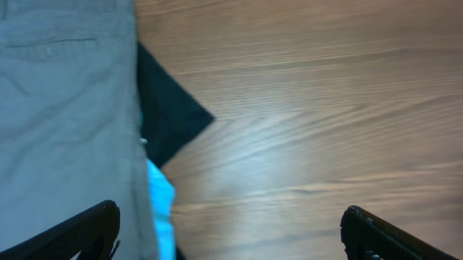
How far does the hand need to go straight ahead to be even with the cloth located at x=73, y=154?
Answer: Approx. 194 millimeters.
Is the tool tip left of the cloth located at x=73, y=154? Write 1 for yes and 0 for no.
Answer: 0
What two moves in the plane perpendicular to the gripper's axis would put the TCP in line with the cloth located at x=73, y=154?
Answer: Left by 212 millimeters, down by 94 millimeters.
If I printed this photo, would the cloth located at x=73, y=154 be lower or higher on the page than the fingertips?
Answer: Higher.
